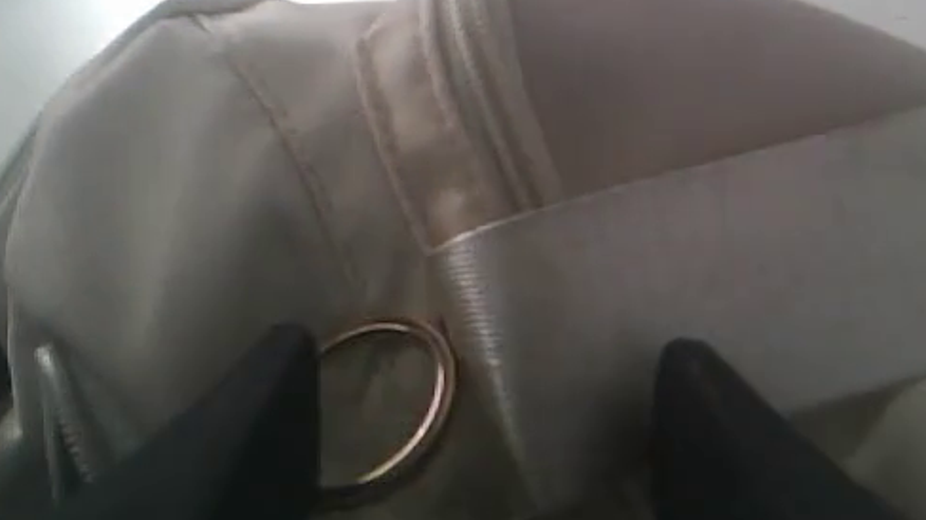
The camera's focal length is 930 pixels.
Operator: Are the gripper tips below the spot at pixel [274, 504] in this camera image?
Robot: no
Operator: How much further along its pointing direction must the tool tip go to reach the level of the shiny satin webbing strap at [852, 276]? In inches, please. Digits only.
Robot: 0.7
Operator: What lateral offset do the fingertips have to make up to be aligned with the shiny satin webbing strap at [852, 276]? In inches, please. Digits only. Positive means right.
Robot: 2.1
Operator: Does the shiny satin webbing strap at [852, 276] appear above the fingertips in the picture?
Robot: yes
